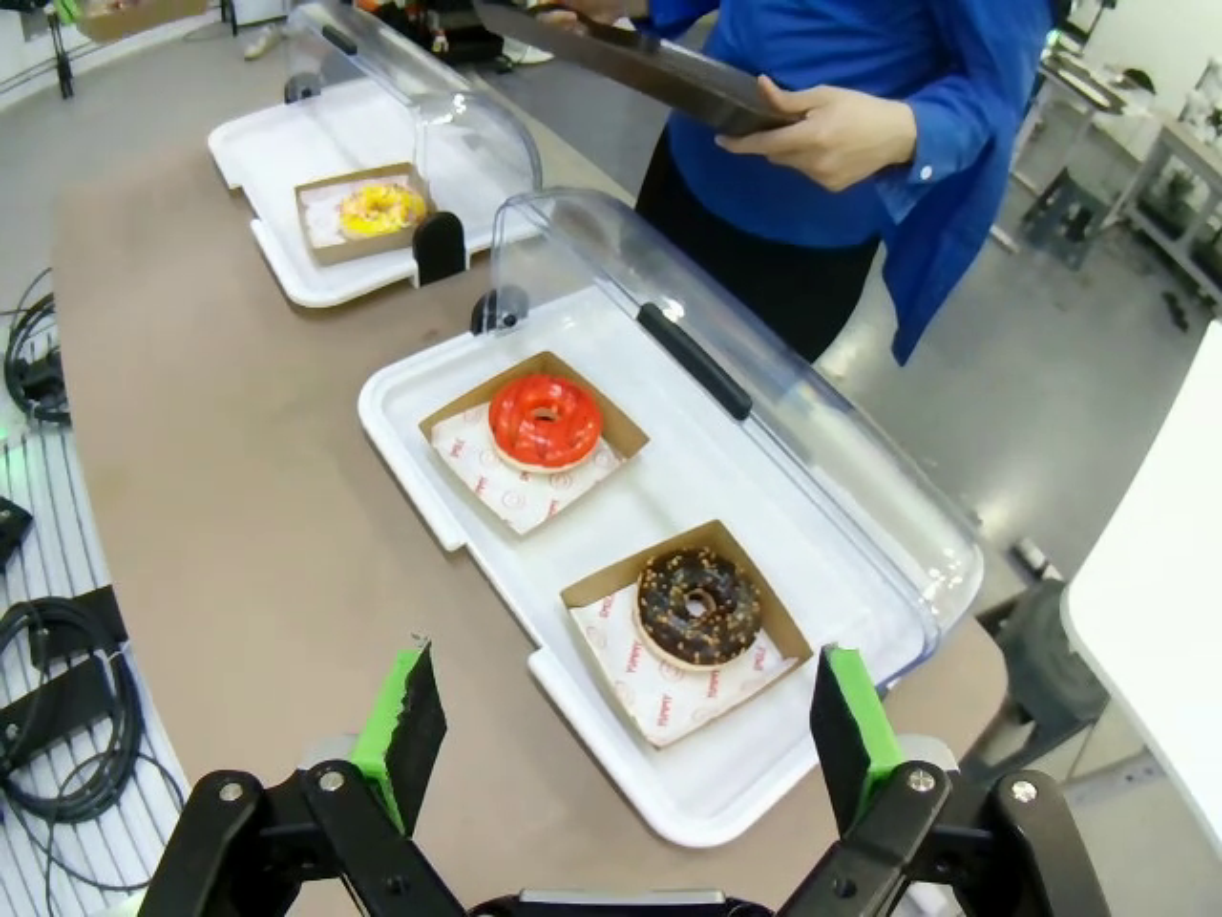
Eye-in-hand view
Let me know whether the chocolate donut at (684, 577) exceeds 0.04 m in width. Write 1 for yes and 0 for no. 1
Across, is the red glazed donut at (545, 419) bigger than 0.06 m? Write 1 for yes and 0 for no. 1
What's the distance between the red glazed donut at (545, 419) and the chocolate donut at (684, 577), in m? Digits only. 0.171
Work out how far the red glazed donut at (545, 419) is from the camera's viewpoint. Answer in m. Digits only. 0.555
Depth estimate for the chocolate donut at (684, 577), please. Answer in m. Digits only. 0.495
